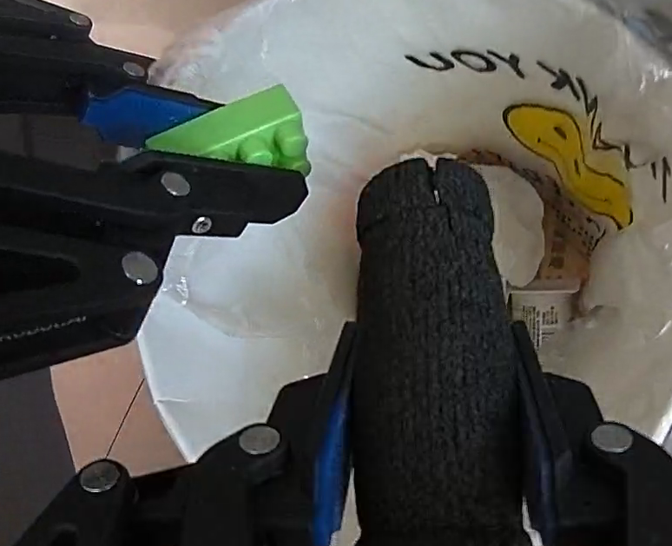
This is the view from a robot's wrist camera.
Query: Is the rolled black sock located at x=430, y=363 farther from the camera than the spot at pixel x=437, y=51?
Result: No.
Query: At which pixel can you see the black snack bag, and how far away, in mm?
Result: I can't find the black snack bag in this picture.
